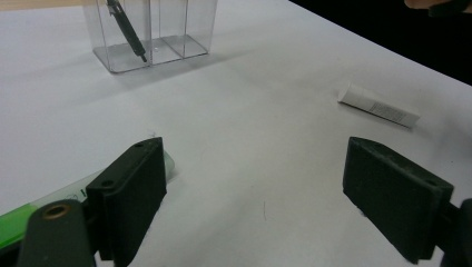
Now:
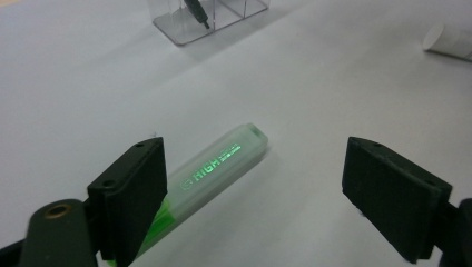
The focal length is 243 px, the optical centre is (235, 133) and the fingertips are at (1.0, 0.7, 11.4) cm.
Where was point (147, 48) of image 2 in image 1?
[79, 72]
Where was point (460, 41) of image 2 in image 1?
[364, 97]
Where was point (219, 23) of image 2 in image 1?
[159, 59]
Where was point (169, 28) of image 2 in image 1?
[107, 57]
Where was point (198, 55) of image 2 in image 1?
[131, 83]
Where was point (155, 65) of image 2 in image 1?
[82, 87]
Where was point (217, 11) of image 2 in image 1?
[159, 49]
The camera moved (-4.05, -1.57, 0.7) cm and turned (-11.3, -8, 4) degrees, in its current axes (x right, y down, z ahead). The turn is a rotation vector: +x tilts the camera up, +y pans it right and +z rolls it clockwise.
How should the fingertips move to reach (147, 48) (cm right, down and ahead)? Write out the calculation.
Same point in image 1: (79, 72)
Lens distortion: small
Corrected for the turn = (79, 72) rotated by (11.3, 8, -4) degrees = (110, 35)
Disparity in x = 110 - 147 = -37 px
Pixels from centre = 110 - 235 = -125 px
Depth = (focal length * move right - pixels from centre * move ahead) / disparity = (243 * (-4.05) - (-125) * 0.7) / (-37) = (-984.15 - (-87.5)) / (-37) = -896.65 / (-37) = 24.2 cm
Right of the camera: about -8.9 cm
Down from the camera: about -8.6 cm
Offset = (right, down, depth) - fingertips = (-8.9, -8.6, 24.2) - (1.0, 0.7, 11.4) = (-9.9, -9.3, 12.8) cm
Between the fingers? no
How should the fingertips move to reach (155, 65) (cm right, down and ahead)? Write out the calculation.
Same point in image 1: (82, 87)
Lens distortion: small
Corrected for the turn = (82, 87) rotated by (11.3, 8, -4) degrees = (115, 50)
Disparity in x = 115 - 155 = -40 px
Pixels from centre = 115 - 235 = -120 px
Depth = (focal length * move right - pixels from centre * move ahead) / disparity = (243 * (-4.05) - (-120) * 0.7) / (-40) = (-984.15 - (-84)) / (-40) = -900.15 / (-40) = 22.5 cm
Right of the camera = (x - centre x) * depth / focal length = (155 - 235) * 22.5 / 243 = -7.4 cm
Down from the camera = (y - centre y) * depth / focal length = (65 - 133) * 22.5 / 243 = -6.3 cm
Offset = (right, down, depth) - fingertips = (-7.4, -6.3, 22.5) - (1.0, 0.7, 11.4) = (-8.4, -7.0, 11.1) cm
Between the fingers? no
